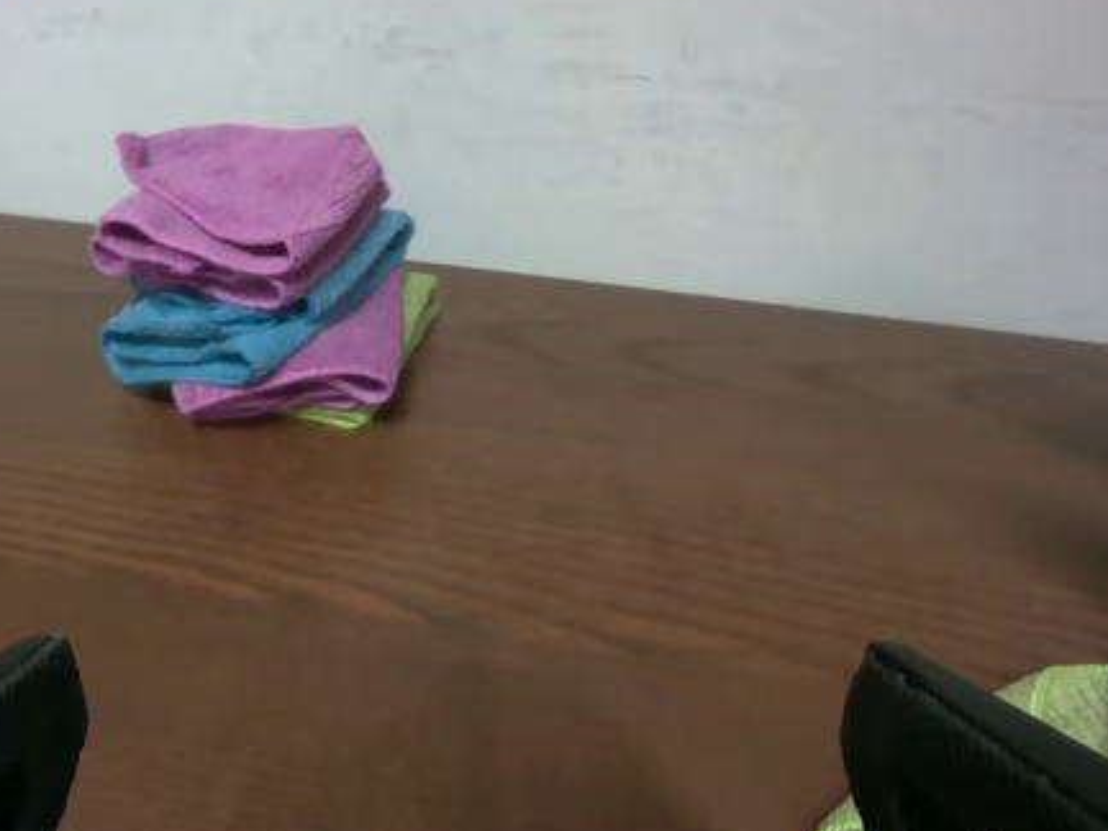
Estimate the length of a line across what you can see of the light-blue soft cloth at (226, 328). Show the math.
Actual size ≈ 15.9 cm
Edges: (111, 368), (393, 271)
Apparent size = √((393 − 111)² + (368 − 271)²) = 298 px
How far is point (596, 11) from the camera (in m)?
0.564
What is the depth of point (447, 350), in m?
0.517
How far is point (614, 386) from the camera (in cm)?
49.3
